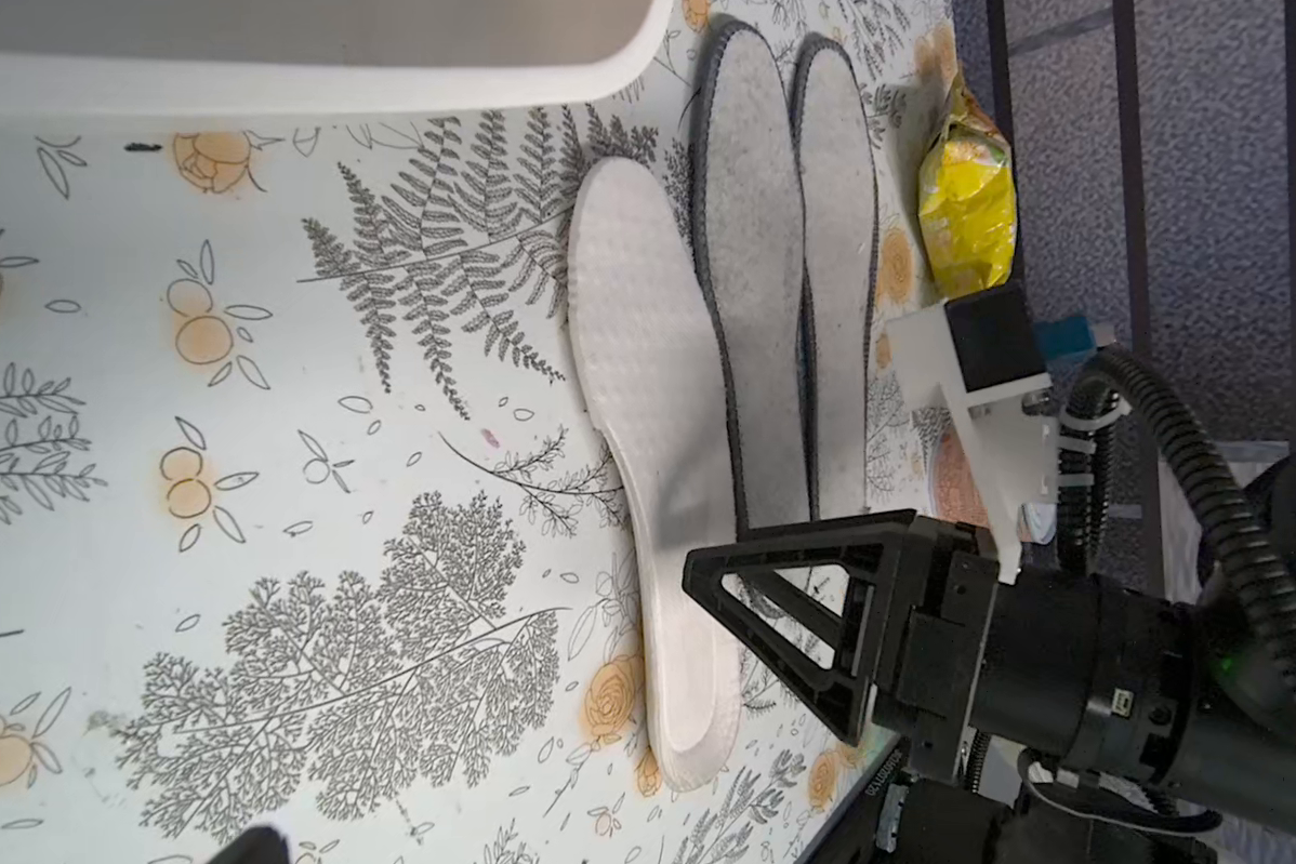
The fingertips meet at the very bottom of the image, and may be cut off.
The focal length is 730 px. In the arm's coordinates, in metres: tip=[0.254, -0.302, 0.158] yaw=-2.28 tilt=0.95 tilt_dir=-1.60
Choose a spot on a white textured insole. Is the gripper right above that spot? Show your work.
White textured insole: at (642, 335)
Going straight down, the gripper lands at: (245, 679)
Gap right in the image ≈ 0.138 m
Gap up in the image ≈ 0.103 m
Image right, in the arm's axes = (cos(yaw), sin(yaw)) = (cos(-2.28), sin(-2.28)) = (-0.651, -0.759)
Image up, in the arm's axes = (-sin(yaw), cos(yaw)) = (0.759, -0.651)
Move = gap right × image right + gap up × image up = 0.138 × (-0.651, -0.759) + 0.103 × (0.759, -0.651) = (-0.012, -0.172) m
New position = tip + move = (0.254, -0.302) + (-0.012, -0.172) = (0.242, -0.474) m
Distance to move = √((-0.012)² + (-0.172)²) = 0.172 m
Lined up (within 0.02 m)? 0.172 ≥ 0.02, so no
